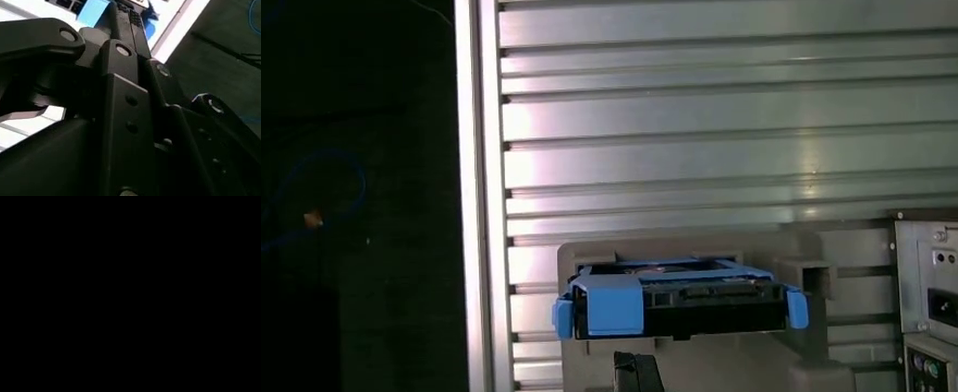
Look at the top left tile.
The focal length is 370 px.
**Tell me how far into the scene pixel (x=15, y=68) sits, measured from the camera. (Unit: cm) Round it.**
10

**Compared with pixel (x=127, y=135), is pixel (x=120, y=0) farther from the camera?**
yes

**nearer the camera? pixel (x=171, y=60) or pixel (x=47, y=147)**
pixel (x=47, y=147)

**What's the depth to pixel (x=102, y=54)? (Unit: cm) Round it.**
12

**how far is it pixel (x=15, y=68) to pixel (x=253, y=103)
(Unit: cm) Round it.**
155

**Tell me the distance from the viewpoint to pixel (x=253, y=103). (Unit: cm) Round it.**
156

